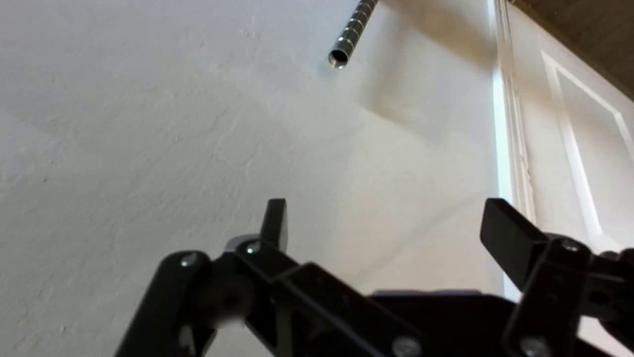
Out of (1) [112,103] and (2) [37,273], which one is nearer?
(2) [37,273]

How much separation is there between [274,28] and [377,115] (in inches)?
6.12

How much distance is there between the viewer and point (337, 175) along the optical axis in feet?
1.148

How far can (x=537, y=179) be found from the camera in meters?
0.585

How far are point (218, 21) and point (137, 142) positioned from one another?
0.565 ft

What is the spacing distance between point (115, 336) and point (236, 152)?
159mm

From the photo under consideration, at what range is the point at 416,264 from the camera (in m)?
0.340

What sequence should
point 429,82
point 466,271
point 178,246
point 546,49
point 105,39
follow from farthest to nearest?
point 546,49 → point 429,82 → point 466,271 → point 105,39 → point 178,246

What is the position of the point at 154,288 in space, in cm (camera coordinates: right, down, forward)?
(-4.3, 2.8, 9.5)

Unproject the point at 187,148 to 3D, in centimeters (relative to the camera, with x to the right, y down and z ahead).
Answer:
(-10.5, -2.5, 29.0)

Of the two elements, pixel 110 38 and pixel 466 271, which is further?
pixel 466 271

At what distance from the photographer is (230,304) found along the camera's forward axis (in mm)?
114

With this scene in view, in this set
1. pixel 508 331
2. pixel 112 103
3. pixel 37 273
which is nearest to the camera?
pixel 508 331

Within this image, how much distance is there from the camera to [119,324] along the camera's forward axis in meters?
0.210

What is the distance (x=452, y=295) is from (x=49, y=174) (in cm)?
25.4

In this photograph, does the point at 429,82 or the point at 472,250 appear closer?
the point at 472,250

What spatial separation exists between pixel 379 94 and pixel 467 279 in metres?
0.235

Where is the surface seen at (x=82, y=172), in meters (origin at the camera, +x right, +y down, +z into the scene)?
(-0.160, -0.005, 0.246)

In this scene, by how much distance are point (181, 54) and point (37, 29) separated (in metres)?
0.105

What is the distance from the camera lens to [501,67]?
0.673 m

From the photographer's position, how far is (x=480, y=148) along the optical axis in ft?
1.694

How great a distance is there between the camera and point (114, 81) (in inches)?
11.38

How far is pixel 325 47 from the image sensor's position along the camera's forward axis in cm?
44.7
